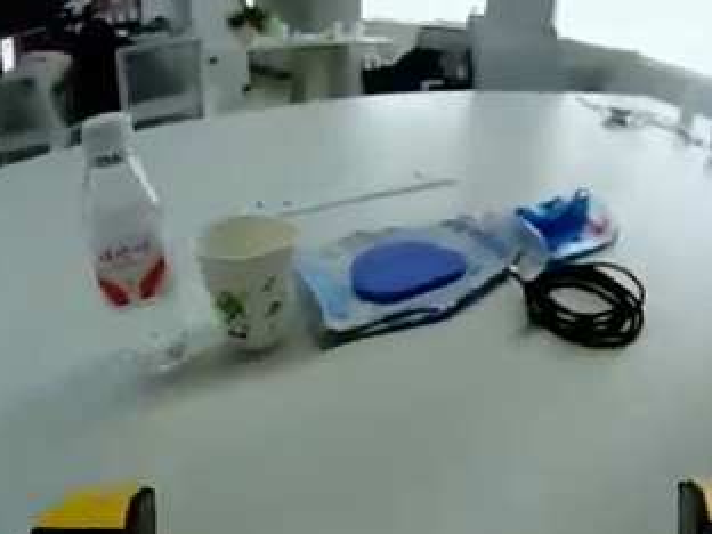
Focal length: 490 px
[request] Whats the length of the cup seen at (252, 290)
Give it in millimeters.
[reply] 96 millimeters
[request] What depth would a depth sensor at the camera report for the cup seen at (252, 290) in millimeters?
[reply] 307 millimeters
